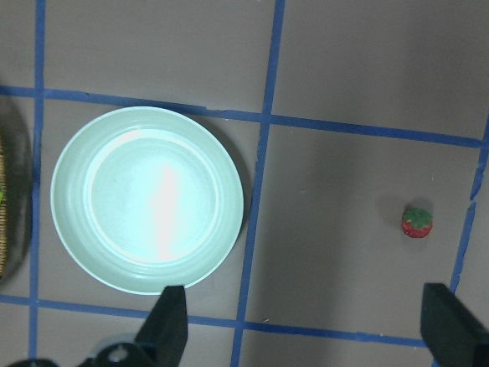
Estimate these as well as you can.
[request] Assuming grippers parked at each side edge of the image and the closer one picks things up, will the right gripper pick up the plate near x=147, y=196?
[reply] no
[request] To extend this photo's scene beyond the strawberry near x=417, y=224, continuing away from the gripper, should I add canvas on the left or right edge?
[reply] right
